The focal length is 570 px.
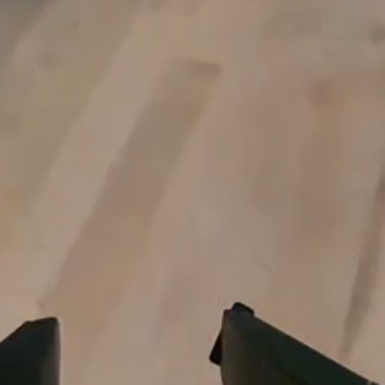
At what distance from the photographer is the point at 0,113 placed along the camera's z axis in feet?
1.574

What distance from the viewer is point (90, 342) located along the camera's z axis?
1.141ft

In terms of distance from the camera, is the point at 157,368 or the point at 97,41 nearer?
the point at 157,368

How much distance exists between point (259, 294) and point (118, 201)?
0.121 metres

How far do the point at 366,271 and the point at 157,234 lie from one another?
0.135m

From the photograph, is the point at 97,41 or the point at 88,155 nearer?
the point at 88,155

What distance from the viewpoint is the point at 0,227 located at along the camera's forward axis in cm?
39.9

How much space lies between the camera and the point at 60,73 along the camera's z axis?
51.0 centimetres

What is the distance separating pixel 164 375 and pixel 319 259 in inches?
5.05

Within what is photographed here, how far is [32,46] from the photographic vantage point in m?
0.532

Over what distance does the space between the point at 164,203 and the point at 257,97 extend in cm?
13.3

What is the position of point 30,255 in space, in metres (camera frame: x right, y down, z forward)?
(-0.113, 0.044, 0.384)

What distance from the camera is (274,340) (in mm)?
94

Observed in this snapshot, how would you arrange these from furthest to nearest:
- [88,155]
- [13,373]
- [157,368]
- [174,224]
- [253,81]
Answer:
[253,81] → [88,155] → [174,224] → [157,368] → [13,373]

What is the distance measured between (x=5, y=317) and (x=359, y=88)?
331mm

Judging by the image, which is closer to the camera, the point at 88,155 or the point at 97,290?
the point at 97,290

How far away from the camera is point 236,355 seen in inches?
3.90

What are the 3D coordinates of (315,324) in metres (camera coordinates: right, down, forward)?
(0.072, 0.080, 0.360)

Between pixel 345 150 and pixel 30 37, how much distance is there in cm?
30.3

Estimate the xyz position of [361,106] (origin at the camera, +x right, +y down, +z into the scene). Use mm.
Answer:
(128, -66, 483)

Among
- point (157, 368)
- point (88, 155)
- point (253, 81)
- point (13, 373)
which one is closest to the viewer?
point (13, 373)

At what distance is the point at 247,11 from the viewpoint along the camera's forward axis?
21.78 inches

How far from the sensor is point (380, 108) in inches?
18.94
